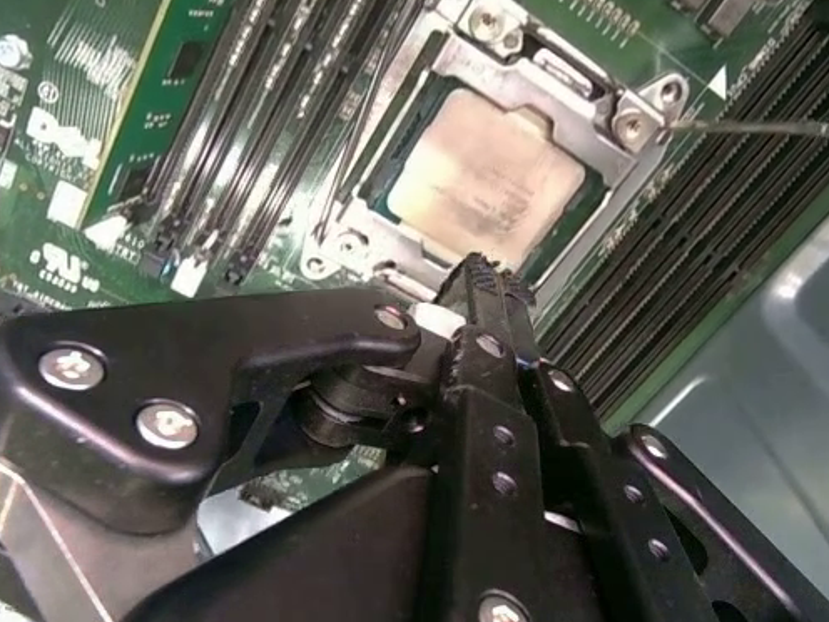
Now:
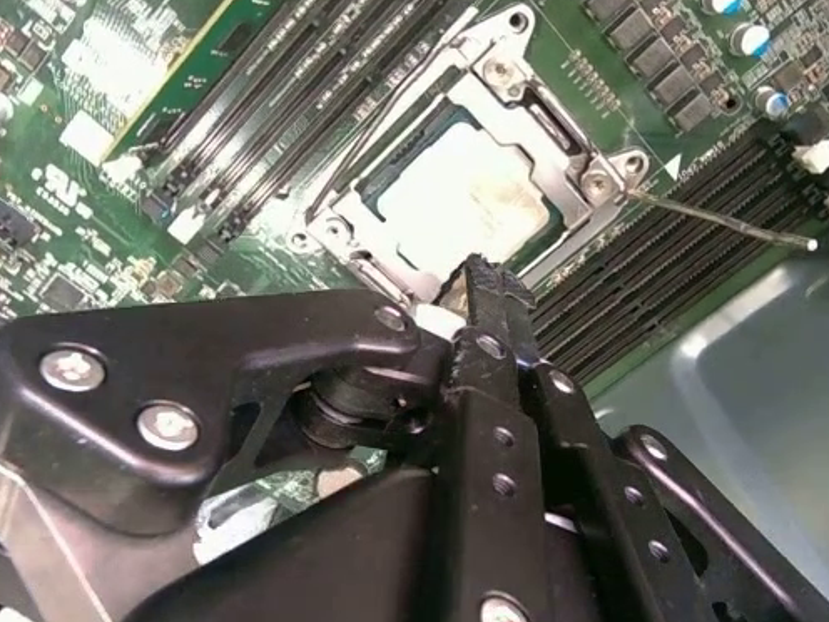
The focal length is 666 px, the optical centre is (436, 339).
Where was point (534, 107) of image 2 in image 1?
[538, 56]
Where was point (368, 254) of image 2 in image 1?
[392, 263]
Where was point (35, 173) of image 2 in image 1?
[34, 256]
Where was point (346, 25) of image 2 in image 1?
[306, 17]
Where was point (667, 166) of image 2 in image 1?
[712, 84]
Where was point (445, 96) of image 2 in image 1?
[431, 69]
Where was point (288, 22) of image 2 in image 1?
[244, 31]
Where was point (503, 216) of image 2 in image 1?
[532, 186]
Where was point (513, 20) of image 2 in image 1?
out of view
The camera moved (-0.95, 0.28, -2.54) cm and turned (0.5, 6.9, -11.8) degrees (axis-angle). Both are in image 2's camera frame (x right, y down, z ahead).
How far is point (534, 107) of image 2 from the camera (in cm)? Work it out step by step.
In image 1: (538, 56)
Lens distortion: small
Without the rotation = (538, 56) rotated by (-0.5, -6.9, 11.8) degrees = (511, 85)
Parallax in x = 511 - 534 = -23 px
Pixels from centre = 511 - 436 = 75 px
Depth = (focal length × move right - pixels from centre × move ahead) / parallax = (666 × (-0.95) - 75 × (-2.54)) / (-23) = (-632.7 - (-190.5)) / (-23) = -442.2 / (-23) = 19.2 cm
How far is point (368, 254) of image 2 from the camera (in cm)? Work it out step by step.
In image 1: (392, 263)
Lens distortion: small
Without the rotation = (392, 263) rotated by (-0.5, -6.9, 11.8) degrees = (327, 252)
Parallax in x = 327 - 368 = -41 px
Pixels from centre = 327 - 436 = -109 px
Depth = (focal length × move right - pixels from centre × move ahead) / parallax = (666 × (-0.95) - (-109) × (-2.54)) / (-41) = (-632.7 - 276.86) / (-41) = -909.56 / (-41) = 22.2 cm
